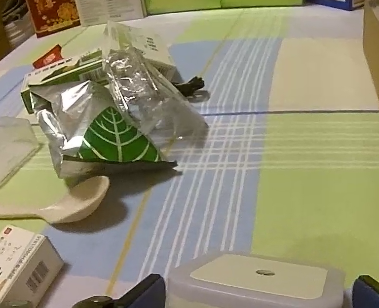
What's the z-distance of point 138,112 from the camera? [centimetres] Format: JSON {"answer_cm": 26.7}
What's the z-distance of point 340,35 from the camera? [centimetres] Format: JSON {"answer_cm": 42.3}
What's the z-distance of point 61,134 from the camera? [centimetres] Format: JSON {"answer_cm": 27.7}
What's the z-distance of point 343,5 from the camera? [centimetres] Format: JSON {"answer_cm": 50.2}
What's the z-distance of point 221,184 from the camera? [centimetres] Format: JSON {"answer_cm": 24.6}
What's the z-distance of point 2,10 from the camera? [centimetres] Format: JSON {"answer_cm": 134.3}
